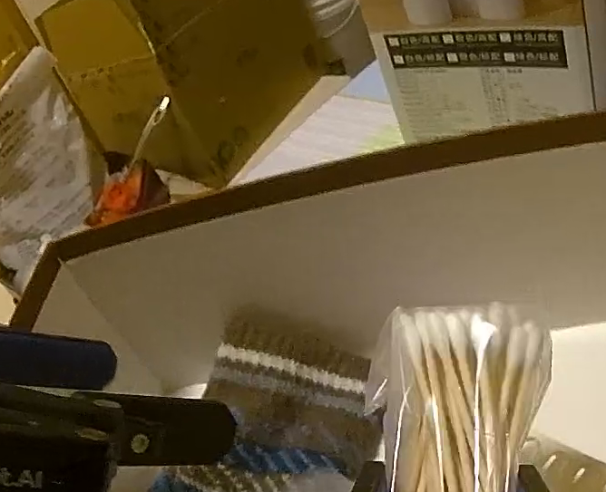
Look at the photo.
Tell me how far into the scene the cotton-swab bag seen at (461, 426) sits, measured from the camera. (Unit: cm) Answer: 13.4
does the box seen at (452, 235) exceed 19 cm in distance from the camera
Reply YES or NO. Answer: YES
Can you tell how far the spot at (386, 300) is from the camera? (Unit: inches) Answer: 11.8
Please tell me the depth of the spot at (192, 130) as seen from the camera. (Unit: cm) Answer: 109.6
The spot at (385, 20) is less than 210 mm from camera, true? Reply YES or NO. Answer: NO
